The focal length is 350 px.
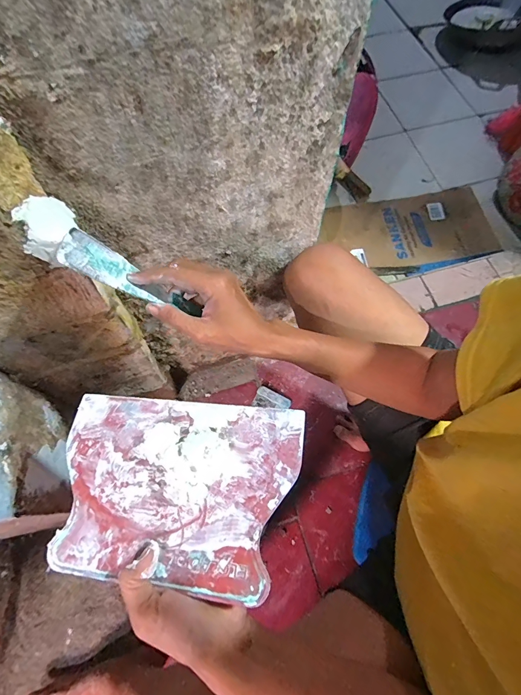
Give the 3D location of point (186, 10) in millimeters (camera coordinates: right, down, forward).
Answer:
(-49, -221, 230)

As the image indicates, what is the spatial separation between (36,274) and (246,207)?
0.740 ft

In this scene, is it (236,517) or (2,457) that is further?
(2,457)

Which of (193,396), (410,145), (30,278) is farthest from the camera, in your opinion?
(410,145)

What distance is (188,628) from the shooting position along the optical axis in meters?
0.24

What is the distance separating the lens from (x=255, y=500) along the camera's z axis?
27.3cm

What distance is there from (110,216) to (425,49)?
1.63 meters

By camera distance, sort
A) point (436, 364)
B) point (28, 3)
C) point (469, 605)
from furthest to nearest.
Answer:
point (436, 364) → point (469, 605) → point (28, 3)

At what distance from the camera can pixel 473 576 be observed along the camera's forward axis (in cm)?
27.0

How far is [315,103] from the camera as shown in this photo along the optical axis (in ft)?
1.02

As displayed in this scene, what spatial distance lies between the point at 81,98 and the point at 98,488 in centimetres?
30.5

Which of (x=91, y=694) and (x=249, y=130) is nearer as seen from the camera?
(x=249, y=130)

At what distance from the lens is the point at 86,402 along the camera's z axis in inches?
13.18

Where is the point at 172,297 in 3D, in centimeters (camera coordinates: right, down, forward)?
(-9.1, -5.2, 36.0)

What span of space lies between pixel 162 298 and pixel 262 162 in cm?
16.9

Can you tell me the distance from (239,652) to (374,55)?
6.107ft

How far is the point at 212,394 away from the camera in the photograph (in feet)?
2.54

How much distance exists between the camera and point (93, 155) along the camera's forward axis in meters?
0.30

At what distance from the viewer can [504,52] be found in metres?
1.32

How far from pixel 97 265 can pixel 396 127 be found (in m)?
1.30

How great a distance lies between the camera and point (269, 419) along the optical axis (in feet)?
0.98

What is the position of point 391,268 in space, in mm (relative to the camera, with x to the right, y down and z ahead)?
(402, -241, 1069)
